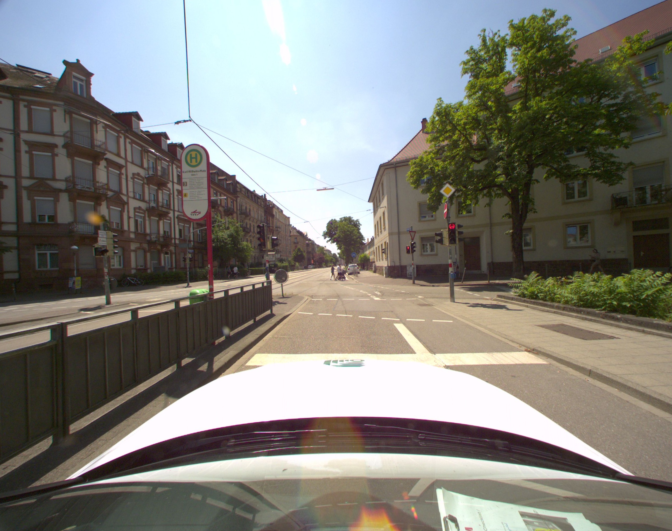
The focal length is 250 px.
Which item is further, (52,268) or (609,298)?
(52,268)

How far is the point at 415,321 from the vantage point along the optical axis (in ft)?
22.3

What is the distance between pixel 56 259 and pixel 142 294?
461 inches

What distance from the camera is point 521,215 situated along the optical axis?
15.7m

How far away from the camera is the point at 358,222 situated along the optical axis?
6334 cm

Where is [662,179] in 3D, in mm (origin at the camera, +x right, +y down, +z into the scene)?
(18550, -4784, 14480)

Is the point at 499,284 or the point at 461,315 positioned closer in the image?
the point at 461,315

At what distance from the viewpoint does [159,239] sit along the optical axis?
29.9 m

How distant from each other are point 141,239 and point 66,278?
754cm

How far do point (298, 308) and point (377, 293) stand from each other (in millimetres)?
5271

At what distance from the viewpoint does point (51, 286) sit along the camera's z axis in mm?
20411

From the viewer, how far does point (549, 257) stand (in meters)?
17.8

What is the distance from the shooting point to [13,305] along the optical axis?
1367 centimetres

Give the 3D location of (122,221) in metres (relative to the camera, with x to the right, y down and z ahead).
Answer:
(-21.56, -4.10, 24.82)

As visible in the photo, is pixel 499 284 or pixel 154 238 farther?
pixel 154 238

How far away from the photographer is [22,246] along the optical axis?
779 inches

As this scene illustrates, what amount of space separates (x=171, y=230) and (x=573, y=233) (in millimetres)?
40385

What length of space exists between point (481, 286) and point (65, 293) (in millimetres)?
30269

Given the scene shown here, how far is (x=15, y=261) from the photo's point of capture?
64.5 feet

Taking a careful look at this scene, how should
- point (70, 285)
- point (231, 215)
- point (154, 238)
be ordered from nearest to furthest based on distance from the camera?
point (70, 285), point (154, 238), point (231, 215)

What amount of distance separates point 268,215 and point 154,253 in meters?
43.6

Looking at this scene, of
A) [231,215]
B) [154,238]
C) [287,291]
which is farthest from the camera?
[231,215]

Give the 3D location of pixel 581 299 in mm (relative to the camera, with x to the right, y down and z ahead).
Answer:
(6172, 889, 6453)
